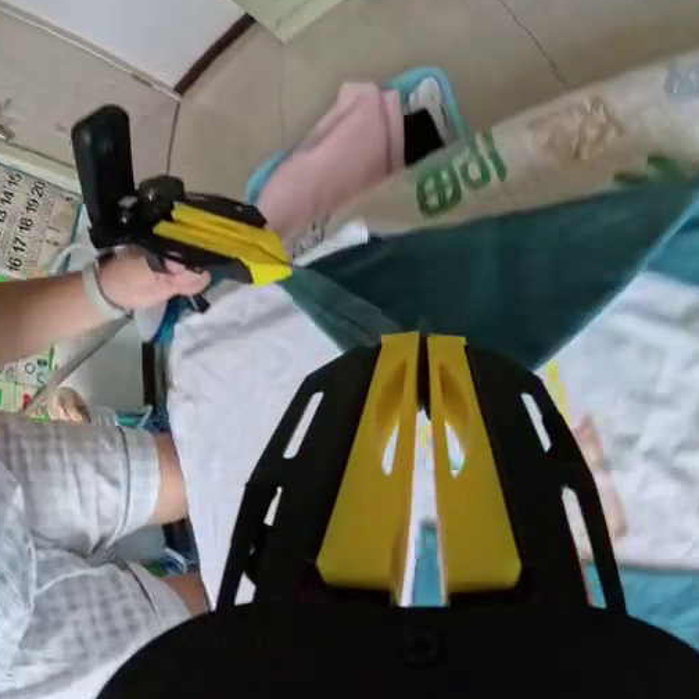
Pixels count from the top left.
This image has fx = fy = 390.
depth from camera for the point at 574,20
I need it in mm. The depth is 649 millimetres.
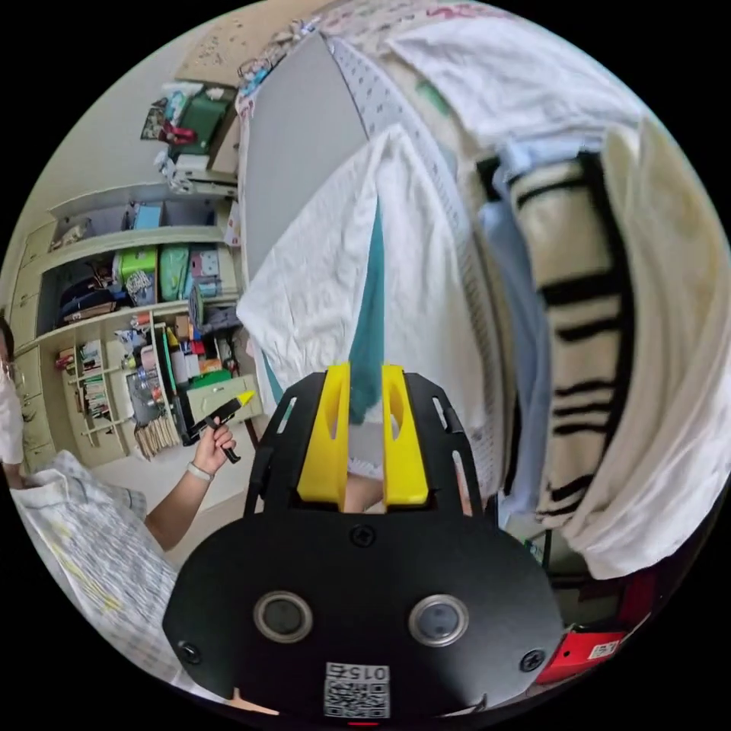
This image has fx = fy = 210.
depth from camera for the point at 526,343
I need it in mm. The depth is 163 millimetres.
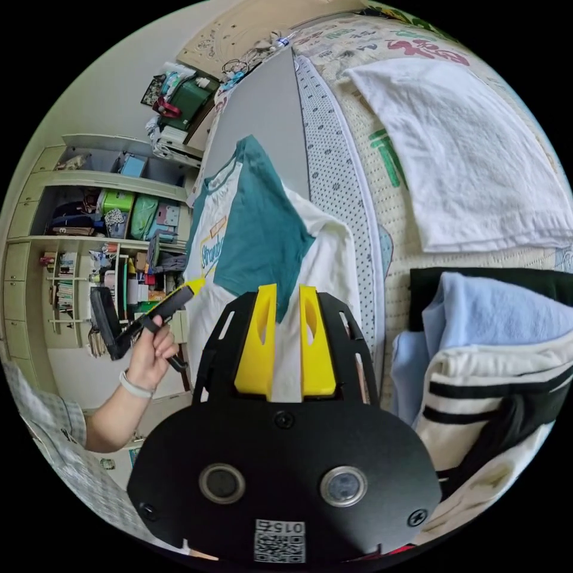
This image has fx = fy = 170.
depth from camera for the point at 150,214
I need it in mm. The depth is 1431 millimetres.
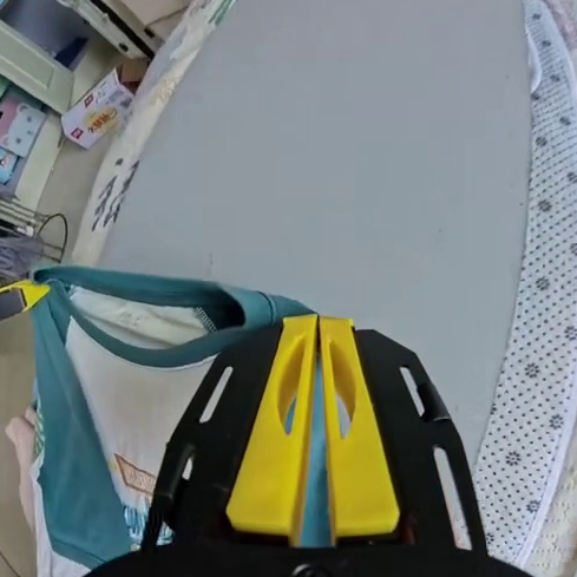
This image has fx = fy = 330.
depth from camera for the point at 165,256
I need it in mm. The depth is 345 millimetres.
